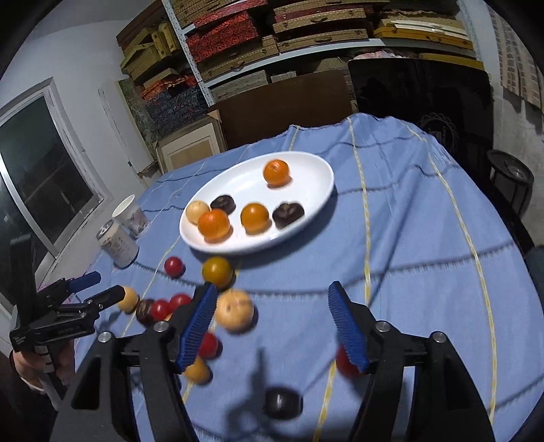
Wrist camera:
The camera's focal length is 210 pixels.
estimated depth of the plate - 326 mm
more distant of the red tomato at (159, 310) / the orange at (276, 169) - the orange
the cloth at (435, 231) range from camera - 190 mm
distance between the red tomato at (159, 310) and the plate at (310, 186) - 281 mm
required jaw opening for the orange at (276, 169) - 44 mm
